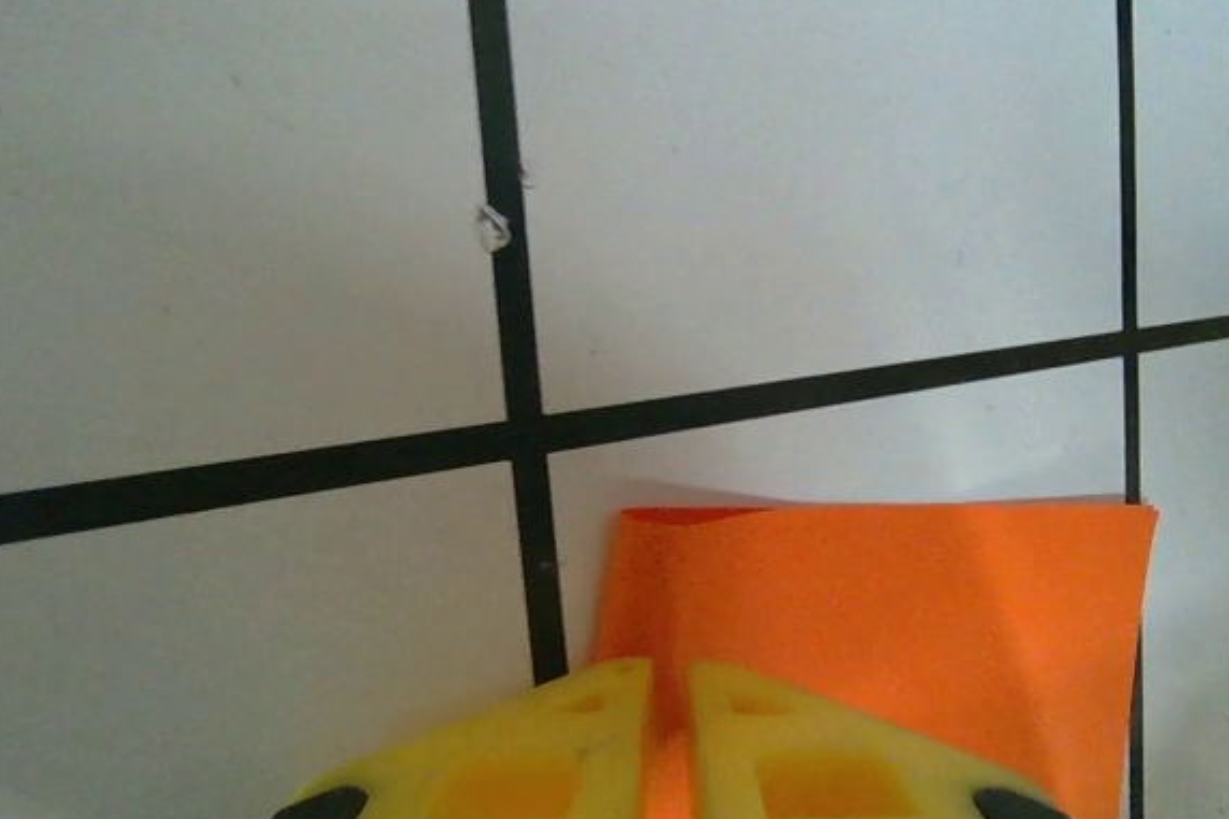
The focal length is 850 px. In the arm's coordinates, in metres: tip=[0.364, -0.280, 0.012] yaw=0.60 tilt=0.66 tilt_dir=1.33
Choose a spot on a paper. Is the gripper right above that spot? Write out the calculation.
Paper: pixel (892, 600)
Where the gripper would land: (653, 692)
Gap right in the picture ≈ 0.036 m
Gap up in the picture ≈ 0.005 m
Picture right, in the arm's axes = (cos(yaw), sin(yaw)) = (cos(0.60), sin(0.60)) = (0.825, 0.565)
Picture up, in the arm's axes = (-sin(yaw), cos(yaw)) = (-0.565, 0.825)
Move = gap right × picture right + gap up × picture up = 0.036 × (0.825, 0.565) + 0.005 × (-0.565, 0.825) = (0.027, 0.024) m
Goal = tip + move = (0.364, -0.280) + (0.027, 0.024) = (0.391, -0.256) m
Distance to move = √(0.027² + 0.024²) = 0.036 m
Lined up (within 0.02 m)? 0.036 ≥ 0.02, so no
